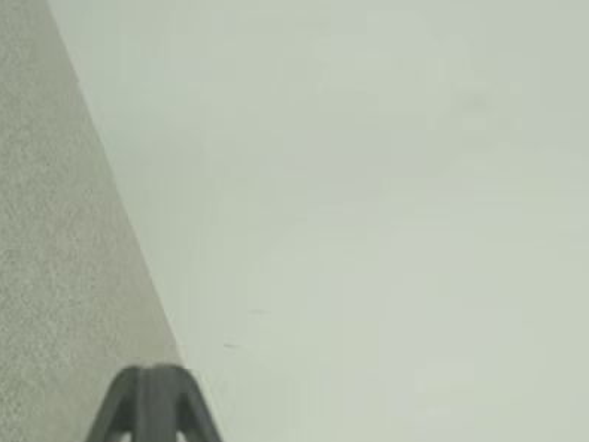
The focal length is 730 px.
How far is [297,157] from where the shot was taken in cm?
59.5

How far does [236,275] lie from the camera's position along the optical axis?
644 millimetres

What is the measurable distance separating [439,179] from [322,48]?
13.9 cm

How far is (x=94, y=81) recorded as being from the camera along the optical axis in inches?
21.91

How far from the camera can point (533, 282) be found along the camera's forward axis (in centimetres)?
64.8

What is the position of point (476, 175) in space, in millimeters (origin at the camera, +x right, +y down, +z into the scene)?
(134, -32, 604)

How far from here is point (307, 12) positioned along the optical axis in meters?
0.55

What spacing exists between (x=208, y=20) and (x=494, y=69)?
205mm

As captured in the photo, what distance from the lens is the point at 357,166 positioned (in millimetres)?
599

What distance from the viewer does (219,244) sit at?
0.63 metres

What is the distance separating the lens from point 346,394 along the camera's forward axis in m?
0.71

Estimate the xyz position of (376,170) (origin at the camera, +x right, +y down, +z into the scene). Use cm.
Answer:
(6.0, -3.7, 60.2)

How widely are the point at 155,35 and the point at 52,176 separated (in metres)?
0.29

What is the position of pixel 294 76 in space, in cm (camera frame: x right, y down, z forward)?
(-0.3, -10.5, 56.5)

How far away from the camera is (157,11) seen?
0.54 metres

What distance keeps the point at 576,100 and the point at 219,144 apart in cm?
25.5
